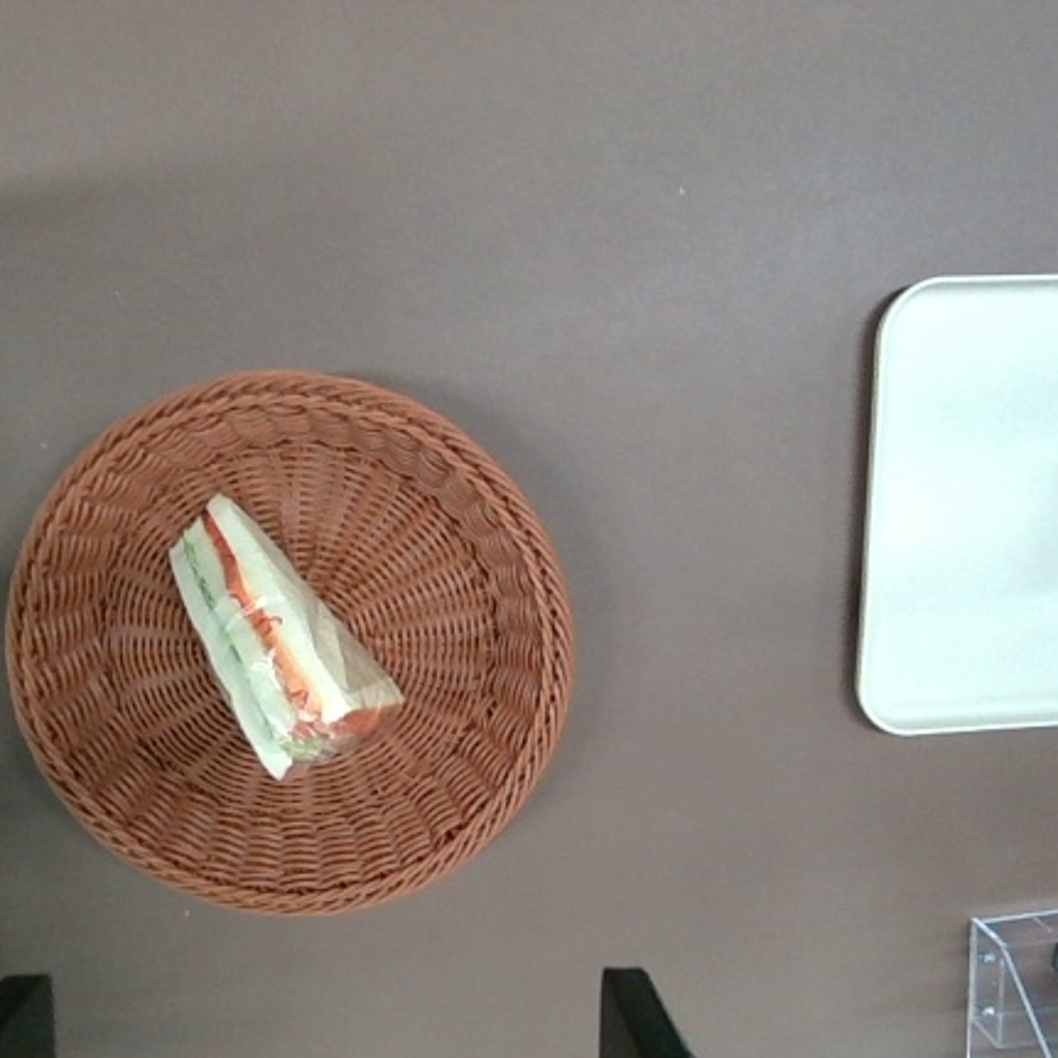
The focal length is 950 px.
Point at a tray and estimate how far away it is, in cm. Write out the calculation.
Location: (1007, 492)
Edge pixels: (1048, 278), (1048, 725)
Size in the image = 725 - 278 = 447 px
Actual size ≈ 26.7 cm
Distance = focal length * actual size / size in the image = 950 * 26.7 / 447 = 56.7 cm
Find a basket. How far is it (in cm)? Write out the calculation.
Location: (482, 492)
Edge pixels: (6, 643), (570, 643)
Size in the image = 570 - 6 = 564 px
Actual size ≈ 28.8 cm
Distance = focal length * actual size / size in the image = 950 * 28.8 / 564 = 48.5 cm
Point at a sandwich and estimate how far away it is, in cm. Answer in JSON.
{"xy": [281, 639], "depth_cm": 44.2}
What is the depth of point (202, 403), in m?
0.461
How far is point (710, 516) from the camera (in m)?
0.548
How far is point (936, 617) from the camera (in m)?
0.569
